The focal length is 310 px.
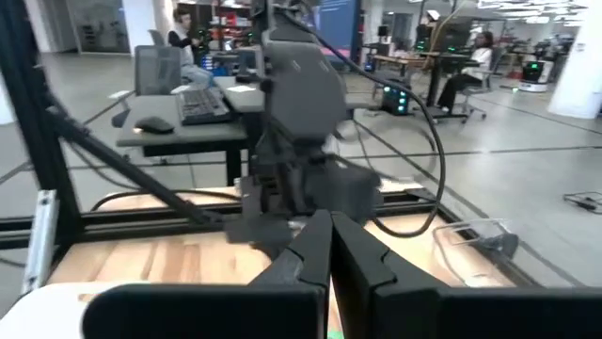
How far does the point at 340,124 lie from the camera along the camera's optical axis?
24.7 cm

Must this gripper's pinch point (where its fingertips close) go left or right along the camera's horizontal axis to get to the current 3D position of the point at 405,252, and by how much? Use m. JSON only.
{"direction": "right", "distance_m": 0.183}

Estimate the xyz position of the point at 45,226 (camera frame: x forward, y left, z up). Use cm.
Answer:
(47.1, 39.7, -8.6)

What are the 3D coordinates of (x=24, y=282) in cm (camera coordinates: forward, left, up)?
(44.0, 40.0, -16.3)

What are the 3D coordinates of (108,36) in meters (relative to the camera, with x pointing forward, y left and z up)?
(4.671, 2.963, 2.078)

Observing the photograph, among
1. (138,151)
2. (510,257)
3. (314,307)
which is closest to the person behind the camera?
(314,307)

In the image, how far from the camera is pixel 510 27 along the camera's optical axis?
4981 millimetres

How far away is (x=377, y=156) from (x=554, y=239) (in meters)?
1.73

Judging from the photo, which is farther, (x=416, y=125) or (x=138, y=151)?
(x=416, y=125)

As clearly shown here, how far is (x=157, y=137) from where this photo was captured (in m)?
0.88

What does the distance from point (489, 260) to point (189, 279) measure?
0.52 metres

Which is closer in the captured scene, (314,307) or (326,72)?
(314,307)

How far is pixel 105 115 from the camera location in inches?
136.13

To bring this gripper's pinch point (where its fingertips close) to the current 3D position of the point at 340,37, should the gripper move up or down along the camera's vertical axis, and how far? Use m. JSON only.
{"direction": "up", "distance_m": 0.378}

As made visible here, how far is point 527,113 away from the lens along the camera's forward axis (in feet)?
17.51

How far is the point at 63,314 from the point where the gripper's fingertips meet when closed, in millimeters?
409

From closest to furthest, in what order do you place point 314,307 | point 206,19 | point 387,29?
point 314,307 < point 206,19 < point 387,29

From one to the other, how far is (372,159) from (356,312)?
3.40 m

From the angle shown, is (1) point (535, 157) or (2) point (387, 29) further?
(2) point (387, 29)

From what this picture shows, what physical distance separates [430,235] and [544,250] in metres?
2.05

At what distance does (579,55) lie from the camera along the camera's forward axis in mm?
4622

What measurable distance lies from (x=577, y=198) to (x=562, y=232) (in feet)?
2.46

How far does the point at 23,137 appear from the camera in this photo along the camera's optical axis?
1.465 feet

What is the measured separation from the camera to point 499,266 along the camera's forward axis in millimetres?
525

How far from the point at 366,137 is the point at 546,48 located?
3.73 meters

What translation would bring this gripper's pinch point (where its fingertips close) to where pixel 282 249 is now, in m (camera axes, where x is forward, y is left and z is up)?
(0.166, 0.027, -0.052)

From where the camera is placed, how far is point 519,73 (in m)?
5.41
